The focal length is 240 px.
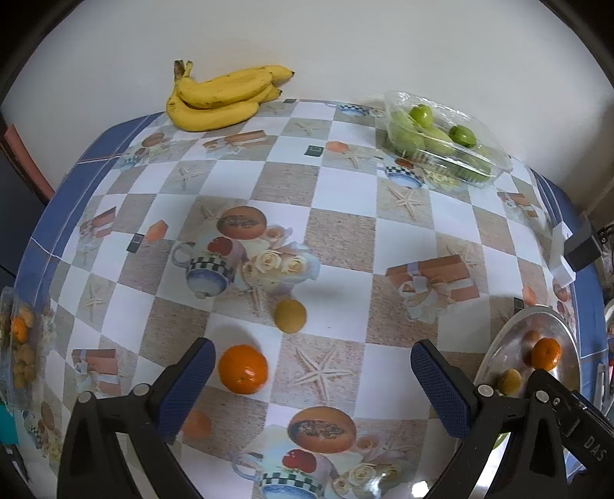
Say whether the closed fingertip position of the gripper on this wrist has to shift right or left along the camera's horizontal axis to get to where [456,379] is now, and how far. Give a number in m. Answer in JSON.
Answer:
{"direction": "right", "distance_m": 0.057}

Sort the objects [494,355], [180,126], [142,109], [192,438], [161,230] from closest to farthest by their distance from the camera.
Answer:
[192,438] → [494,355] → [161,230] → [180,126] → [142,109]

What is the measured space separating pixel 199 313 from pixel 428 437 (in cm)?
22.9

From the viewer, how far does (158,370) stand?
166mm

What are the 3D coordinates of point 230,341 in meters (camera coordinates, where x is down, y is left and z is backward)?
(0.059, 0.067, -0.182)

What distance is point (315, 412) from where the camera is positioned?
159 mm

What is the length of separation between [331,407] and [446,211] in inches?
9.42

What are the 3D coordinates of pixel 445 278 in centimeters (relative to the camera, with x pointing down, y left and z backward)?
(0.7, -13.2, -20.4)

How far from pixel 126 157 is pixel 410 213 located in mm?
471

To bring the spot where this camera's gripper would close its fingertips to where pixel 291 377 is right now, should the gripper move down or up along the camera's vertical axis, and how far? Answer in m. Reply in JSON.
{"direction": "down", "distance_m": 0.049}

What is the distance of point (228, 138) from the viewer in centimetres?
29.2

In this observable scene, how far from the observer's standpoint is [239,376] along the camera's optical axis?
14.4cm

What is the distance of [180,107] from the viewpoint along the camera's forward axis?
27.8 cm

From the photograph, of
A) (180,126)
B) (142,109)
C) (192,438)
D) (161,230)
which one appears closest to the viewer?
(192,438)

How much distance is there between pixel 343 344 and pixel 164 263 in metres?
0.191

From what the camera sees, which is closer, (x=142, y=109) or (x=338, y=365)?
(x=338, y=365)

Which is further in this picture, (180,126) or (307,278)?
(180,126)

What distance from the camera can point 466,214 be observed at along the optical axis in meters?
0.238

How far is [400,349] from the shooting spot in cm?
17.9

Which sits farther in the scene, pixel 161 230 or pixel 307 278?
pixel 161 230

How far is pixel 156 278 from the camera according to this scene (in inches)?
7.98

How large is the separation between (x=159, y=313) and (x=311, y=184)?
0.678 feet

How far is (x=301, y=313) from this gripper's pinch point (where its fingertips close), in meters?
0.044

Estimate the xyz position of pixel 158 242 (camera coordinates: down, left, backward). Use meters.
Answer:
(-0.031, 0.168, -0.219)

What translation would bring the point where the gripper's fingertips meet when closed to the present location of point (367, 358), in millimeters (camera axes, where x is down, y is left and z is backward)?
(36, -45, -46)

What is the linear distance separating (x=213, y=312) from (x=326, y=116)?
1.072 feet

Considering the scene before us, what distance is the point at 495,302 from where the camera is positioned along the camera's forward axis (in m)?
0.193
